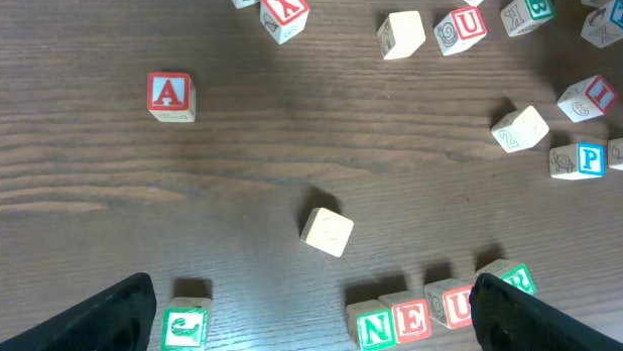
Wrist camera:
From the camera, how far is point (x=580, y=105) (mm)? 330
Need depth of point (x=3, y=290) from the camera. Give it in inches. 9
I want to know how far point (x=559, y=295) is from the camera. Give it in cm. 32
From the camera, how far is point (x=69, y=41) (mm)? 265
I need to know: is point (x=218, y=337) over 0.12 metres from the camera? yes
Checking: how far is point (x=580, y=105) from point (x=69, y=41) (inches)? 19
